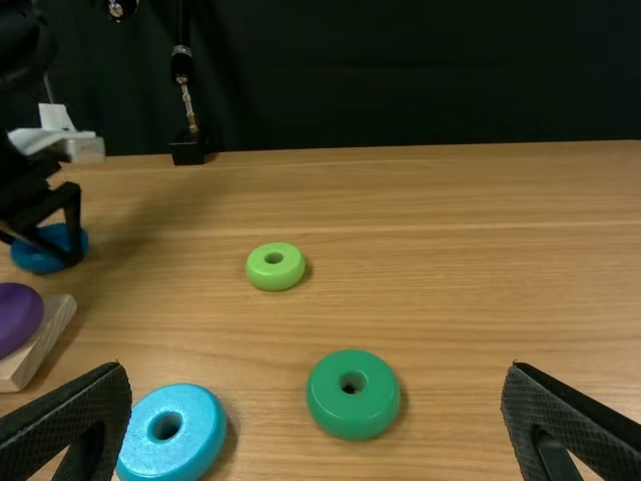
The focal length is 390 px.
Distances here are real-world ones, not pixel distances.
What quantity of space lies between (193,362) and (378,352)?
135 millimetres

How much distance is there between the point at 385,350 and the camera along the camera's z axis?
28.4 cm

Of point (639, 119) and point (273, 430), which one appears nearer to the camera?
point (273, 430)

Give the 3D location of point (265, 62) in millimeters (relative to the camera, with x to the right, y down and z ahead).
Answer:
(-80, -299, 643)

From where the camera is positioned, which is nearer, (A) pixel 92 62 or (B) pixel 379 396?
(B) pixel 379 396

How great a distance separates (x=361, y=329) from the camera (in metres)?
0.302

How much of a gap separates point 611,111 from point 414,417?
0.656 metres

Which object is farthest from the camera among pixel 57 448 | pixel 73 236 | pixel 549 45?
pixel 549 45

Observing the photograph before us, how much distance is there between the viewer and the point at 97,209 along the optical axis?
483mm

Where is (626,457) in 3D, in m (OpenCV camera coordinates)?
(0.047, 0.032, 0.058)

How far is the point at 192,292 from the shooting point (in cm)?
34.7

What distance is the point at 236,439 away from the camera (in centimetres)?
23.4

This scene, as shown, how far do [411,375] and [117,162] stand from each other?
1.801ft

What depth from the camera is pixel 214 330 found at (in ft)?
1.013

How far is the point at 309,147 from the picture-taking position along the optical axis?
2.337ft

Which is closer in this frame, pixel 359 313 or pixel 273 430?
pixel 273 430

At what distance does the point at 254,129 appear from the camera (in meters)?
0.706

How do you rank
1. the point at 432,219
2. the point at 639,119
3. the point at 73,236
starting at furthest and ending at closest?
the point at 639,119
the point at 432,219
the point at 73,236

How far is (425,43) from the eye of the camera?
23.72 inches

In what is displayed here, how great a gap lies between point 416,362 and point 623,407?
0.126m

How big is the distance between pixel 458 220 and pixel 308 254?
0.554 feet

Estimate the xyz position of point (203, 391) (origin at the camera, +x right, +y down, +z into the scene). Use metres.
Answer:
(-0.068, 0.092, 0.240)

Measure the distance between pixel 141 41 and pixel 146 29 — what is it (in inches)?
0.83
